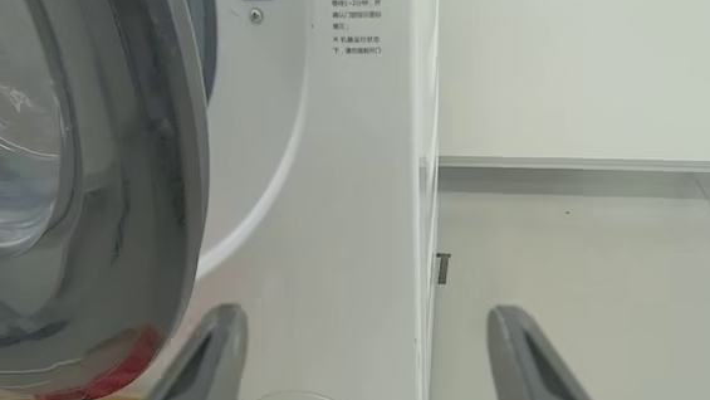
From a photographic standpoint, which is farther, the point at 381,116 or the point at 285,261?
the point at 285,261

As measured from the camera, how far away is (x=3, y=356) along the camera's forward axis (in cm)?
38.2

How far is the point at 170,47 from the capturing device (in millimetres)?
226

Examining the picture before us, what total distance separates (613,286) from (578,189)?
285 mm

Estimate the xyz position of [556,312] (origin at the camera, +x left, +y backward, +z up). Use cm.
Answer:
(-25.6, -78.6, -14.4)

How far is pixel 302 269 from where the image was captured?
17.03 inches

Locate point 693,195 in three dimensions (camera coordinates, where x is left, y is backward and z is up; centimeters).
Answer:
(-55.5, -103.3, 0.6)

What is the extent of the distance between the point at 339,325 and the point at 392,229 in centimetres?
9.4

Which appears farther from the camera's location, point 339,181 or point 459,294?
point 459,294

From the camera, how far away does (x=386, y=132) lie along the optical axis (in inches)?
14.74

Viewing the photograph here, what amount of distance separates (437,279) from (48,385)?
1.869 ft

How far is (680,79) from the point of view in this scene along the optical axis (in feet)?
3.023

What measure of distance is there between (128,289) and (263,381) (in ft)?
0.725

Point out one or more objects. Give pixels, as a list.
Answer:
- washing machine door (130,191)

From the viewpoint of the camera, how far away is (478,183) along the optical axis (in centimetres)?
111.5

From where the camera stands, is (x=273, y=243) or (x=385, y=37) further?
(x=273, y=243)

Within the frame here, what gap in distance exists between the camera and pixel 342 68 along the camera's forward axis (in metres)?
0.359

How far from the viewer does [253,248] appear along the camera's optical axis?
0.428 m
